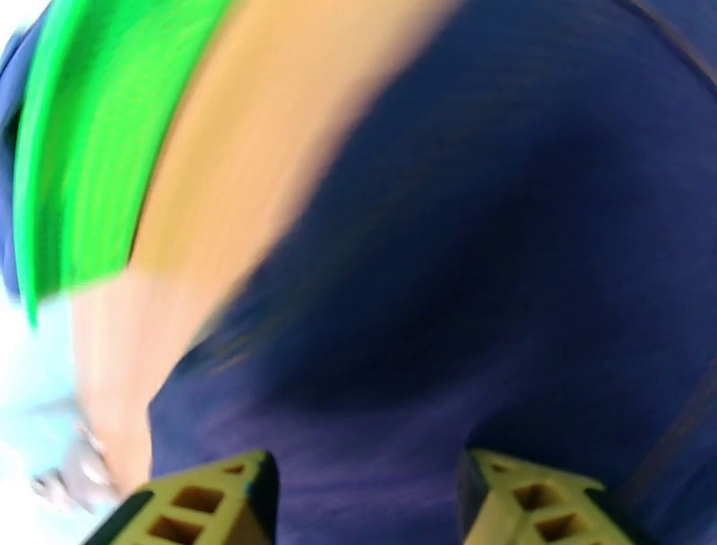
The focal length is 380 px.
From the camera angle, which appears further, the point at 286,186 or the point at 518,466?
the point at 286,186

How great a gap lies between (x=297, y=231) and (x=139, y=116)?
123 millimetres

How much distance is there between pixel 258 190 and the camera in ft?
0.503

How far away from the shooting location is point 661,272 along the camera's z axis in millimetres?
74

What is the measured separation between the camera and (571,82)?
8.0 centimetres

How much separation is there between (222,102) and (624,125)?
17.6cm

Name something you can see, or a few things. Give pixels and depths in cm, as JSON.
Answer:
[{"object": "cloth", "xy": [466, 269], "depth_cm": 10.4}]

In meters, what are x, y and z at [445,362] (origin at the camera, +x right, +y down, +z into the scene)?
(0.023, 0.024, 0.109)

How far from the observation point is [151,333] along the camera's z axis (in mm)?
243

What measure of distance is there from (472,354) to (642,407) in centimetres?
5.4

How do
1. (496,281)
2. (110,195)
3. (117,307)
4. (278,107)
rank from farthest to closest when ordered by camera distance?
(117,307)
(110,195)
(278,107)
(496,281)

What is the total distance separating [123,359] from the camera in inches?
12.02

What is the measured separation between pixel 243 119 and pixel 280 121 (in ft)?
0.093

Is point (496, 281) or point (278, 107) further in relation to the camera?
point (278, 107)

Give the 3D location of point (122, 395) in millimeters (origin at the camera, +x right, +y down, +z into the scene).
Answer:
(-272, 126, 333)

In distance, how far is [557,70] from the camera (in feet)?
0.266

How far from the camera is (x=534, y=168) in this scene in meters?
0.091

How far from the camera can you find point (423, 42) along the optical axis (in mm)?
103
